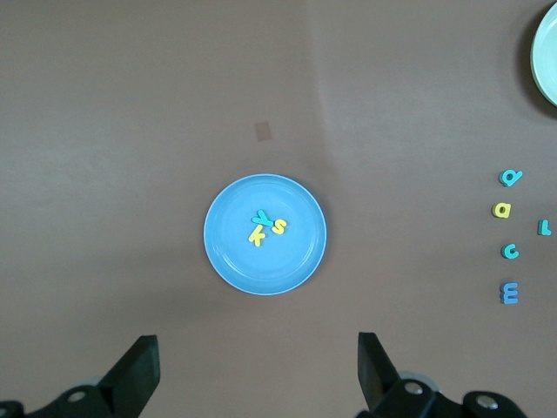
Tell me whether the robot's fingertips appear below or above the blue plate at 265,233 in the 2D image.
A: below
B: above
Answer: A
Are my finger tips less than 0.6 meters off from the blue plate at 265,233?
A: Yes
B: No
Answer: A
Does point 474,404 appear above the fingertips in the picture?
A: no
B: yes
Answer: A
